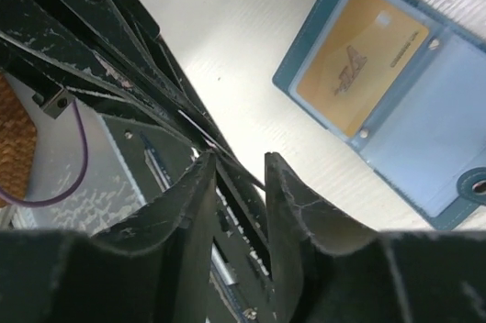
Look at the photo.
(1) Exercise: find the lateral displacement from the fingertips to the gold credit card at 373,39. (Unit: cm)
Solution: right: 8
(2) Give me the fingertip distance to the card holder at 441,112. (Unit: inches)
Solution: 6
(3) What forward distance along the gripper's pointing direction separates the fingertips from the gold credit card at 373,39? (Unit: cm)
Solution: 11
